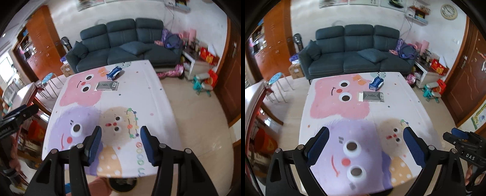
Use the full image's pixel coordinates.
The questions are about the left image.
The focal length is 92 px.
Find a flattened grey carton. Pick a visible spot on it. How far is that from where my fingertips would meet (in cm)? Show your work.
Where the fingertips would meet: pixel (121, 129), depth ≈ 12.9 cm
Flattened grey carton: pixel (107, 86), depth ≈ 45.5 cm
Forward = object depth − fingertip depth = 45.5 − 12.9 = 32.6 cm
Right of the fingertips ≈ -6.8 cm
Down from the fingertips ≈ -12.6 cm
Distance = √(forward² + right² + down²) = √(32.6² + (-6.8)² + (-12.6)²) = 35.6 cm
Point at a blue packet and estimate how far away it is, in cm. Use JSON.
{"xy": [114, 72], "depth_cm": 48.7}
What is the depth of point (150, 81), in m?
0.46
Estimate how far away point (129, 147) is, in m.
0.29
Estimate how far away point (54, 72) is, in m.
2.00
